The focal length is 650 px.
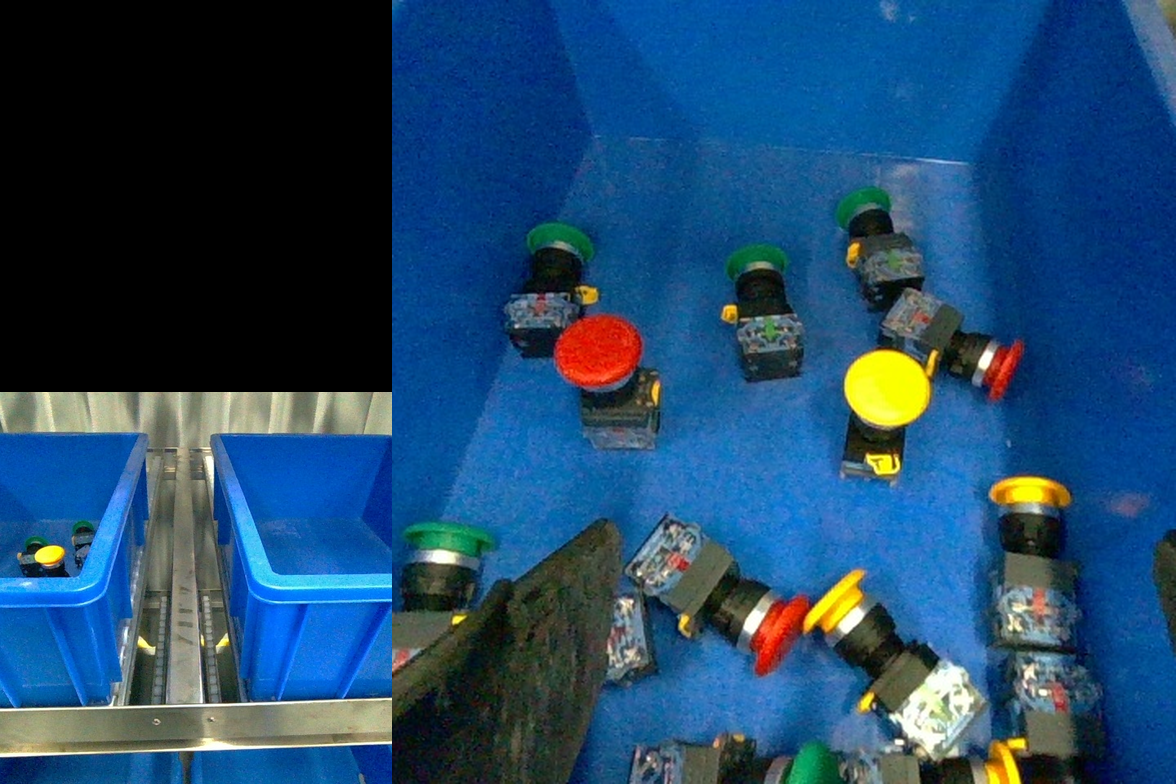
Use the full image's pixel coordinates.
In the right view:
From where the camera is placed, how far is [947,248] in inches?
17.49

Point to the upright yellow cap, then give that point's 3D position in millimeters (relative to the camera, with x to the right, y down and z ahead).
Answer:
(888, 388), at (49, -2, 303)

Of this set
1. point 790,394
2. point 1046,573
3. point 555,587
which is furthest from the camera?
point 790,394

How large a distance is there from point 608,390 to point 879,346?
0.532 feet

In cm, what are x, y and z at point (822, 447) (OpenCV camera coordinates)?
(2.1, 3.0, 35.4)

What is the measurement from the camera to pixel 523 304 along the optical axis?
37.6 centimetres

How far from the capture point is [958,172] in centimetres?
49.1

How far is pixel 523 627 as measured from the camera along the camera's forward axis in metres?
0.077

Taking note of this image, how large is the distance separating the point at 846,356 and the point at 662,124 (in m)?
0.243

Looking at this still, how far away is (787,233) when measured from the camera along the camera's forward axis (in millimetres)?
454

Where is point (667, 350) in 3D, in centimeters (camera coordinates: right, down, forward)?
(-6.9, -2.5, 39.2)

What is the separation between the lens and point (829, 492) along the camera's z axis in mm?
339

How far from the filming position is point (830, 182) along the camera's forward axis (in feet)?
1.596

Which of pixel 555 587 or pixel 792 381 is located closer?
pixel 555 587

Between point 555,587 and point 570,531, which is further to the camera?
point 570,531

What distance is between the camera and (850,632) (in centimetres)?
26.6

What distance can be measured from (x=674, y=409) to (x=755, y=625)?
5.49 inches

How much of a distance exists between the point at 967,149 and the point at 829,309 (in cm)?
18.4
